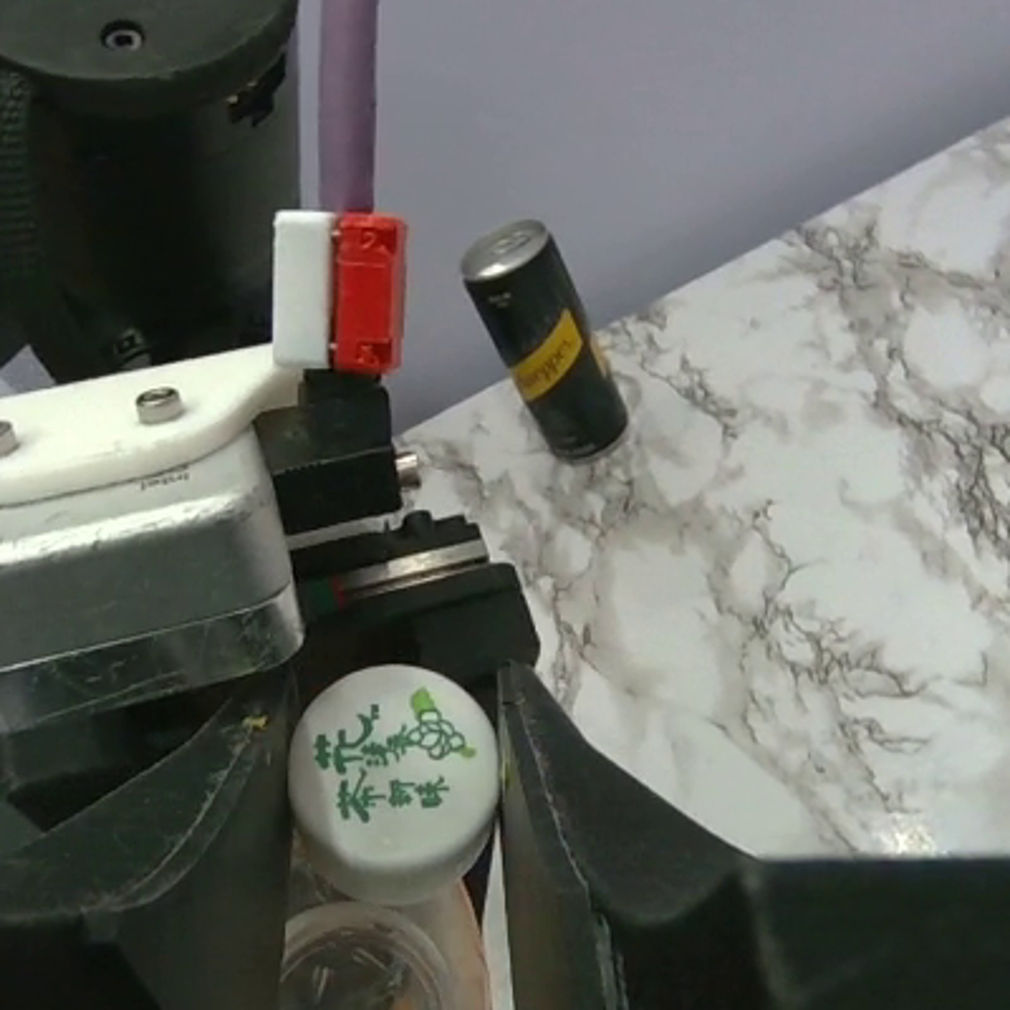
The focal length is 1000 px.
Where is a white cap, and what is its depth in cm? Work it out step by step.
Pixel: (392, 753)
Edge pixels: (393, 665), (393, 905)
Apparent span = 905 - 665 = 240 px
Actual span ~ 3.3 cm
Distance = focal length * actual span / apparent span = 1000 * 3.3 / 240 = 13.8 cm
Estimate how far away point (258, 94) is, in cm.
15.8
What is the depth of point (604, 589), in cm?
55.0
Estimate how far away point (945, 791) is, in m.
0.388
